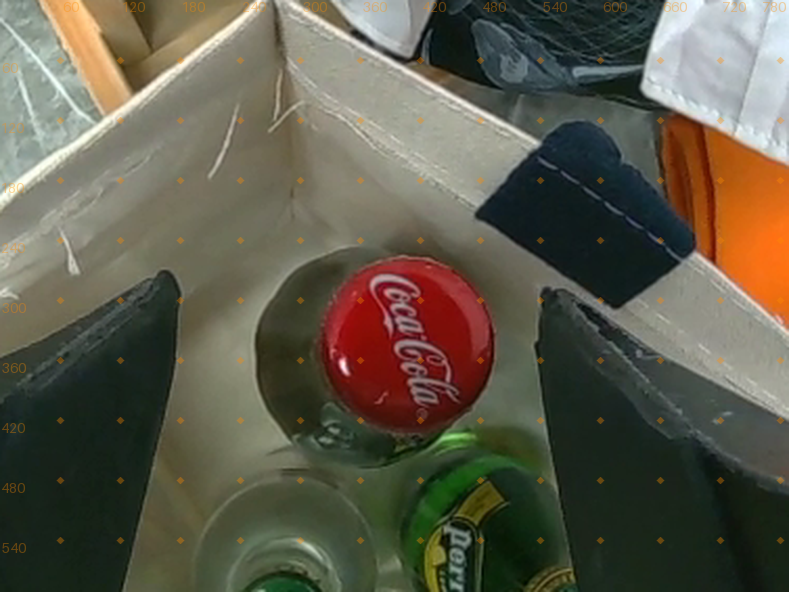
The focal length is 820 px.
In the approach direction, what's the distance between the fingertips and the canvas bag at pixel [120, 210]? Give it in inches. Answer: 1.3
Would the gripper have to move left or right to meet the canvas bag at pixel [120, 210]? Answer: left
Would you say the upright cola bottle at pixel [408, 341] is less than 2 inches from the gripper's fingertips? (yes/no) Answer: Yes
